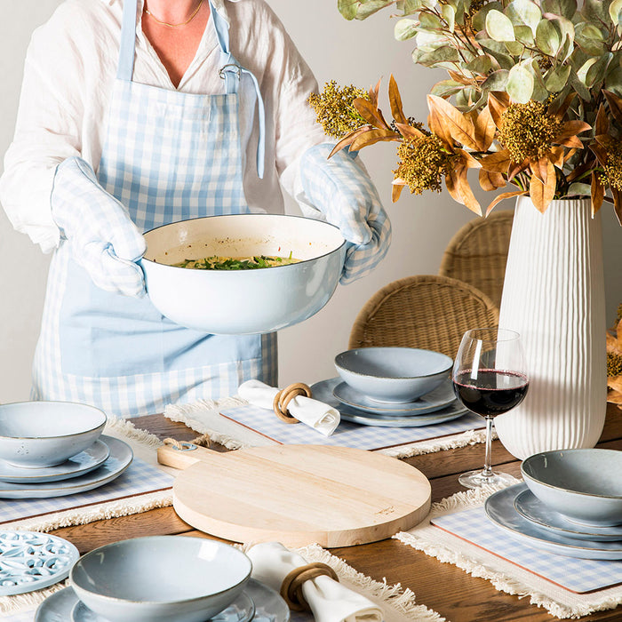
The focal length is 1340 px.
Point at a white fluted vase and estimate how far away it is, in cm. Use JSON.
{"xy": [557, 327], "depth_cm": 188.2}
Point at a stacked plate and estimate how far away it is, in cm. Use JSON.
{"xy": [164, 586], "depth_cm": 149.1}
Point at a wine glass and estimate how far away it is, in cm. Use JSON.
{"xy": [489, 386], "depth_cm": 183.4}
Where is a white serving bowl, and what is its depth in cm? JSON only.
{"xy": [243, 287], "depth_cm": 196.0}
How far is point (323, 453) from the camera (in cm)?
191.0
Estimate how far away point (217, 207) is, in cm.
264.9
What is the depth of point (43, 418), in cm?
196.7
